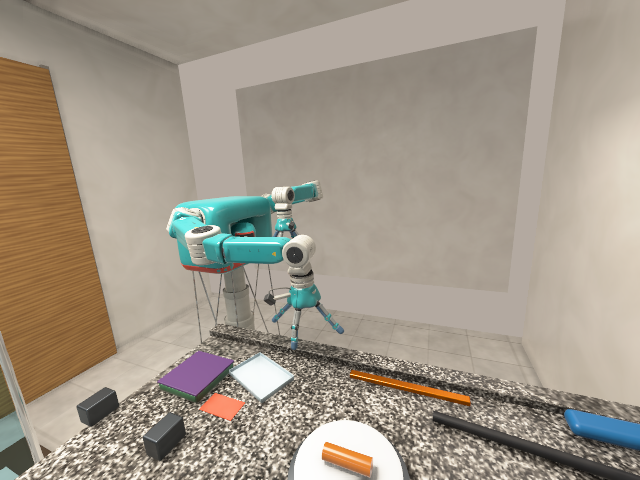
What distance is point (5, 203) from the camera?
5.460ft

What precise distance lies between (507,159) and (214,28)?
2.946 m

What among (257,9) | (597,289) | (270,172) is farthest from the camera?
(270,172)

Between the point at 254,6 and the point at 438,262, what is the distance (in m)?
2.997

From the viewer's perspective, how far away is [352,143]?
10.935ft

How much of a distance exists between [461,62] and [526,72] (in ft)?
1.934

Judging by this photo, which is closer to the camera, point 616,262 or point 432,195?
point 616,262

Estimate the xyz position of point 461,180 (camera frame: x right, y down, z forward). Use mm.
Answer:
(1546, -650, 2980)

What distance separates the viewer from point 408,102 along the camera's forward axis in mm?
3006

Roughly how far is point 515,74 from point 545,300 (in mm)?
2194

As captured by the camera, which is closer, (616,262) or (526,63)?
(616,262)

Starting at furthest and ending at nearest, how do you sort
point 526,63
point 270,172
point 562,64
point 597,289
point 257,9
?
point 270,172
point 526,63
point 257,9
point 562,64
point 597,289

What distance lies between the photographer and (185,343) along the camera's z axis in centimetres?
238.9

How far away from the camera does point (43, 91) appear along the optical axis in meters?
1.804

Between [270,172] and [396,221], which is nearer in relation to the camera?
[396,221]

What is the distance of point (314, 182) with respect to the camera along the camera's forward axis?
1.284 m

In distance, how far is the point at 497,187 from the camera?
286.9 centimetres

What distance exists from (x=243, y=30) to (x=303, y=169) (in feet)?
5.489

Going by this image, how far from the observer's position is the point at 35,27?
1799 millimetres

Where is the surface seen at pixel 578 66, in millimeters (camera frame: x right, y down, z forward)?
(1382, -928, 1459)

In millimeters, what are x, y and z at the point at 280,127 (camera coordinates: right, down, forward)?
(-527, -1502, 3642)

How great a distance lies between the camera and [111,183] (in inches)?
89.00

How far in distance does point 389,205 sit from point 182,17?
2585mm
